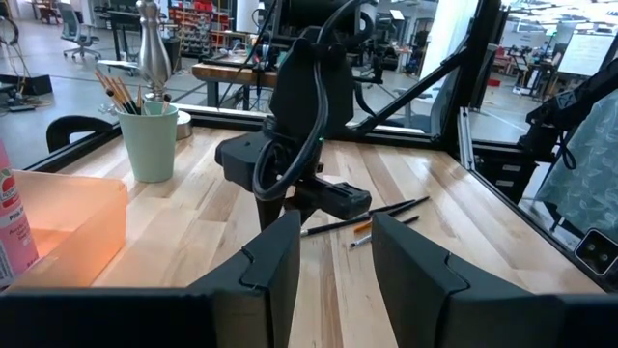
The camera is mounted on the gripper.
[request] Length of the green cup (longest side), in millimetres? Roughly is fine. Digits only.
[reply] 121
